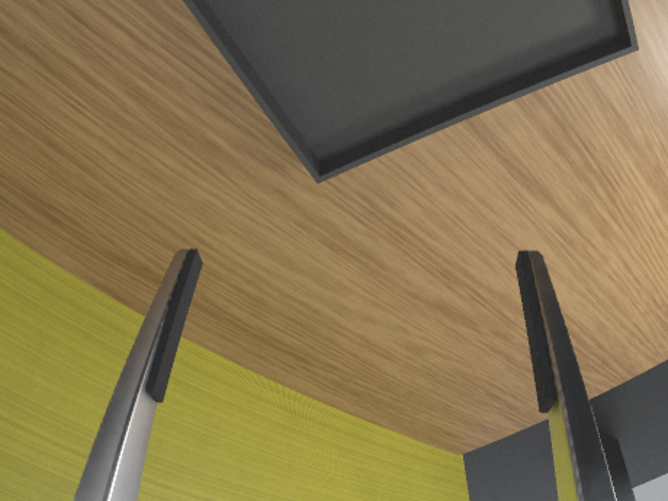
The distance from the camera to the point at column 128, row 201 is 0.49 metres.
Of the two, the point at column 462, row 128 and the point at column 82, row 310, the one nearest the camera is the point at column 462, row 128.
Looking through the camera, the point at column 628, row 286 is about 0.58 metres away.
In the real scene, the point at column 82, row 310 and the point at column 128, row 201 are separated by 0.17 metres, point to point.
The point at column 102, row 343 is at a depth of 0.56 metres.
